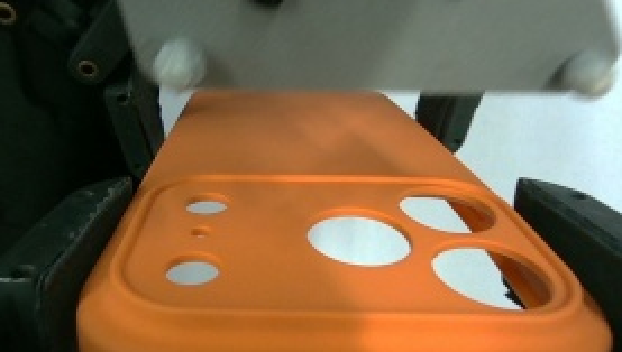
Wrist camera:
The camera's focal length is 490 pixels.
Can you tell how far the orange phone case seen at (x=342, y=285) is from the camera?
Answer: 2.6 inches.
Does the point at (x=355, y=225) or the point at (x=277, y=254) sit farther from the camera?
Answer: The point at (x=355, y=225).
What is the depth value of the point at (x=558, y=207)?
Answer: 3.3 inches.
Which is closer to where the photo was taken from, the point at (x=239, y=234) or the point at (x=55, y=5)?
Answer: The point at (x=239, y=234).
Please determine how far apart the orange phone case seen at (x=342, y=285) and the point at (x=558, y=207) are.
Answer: 1.7 inches.
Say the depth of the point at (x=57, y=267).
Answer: 2.4 inches.
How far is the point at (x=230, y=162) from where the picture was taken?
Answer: 3.8 inches.
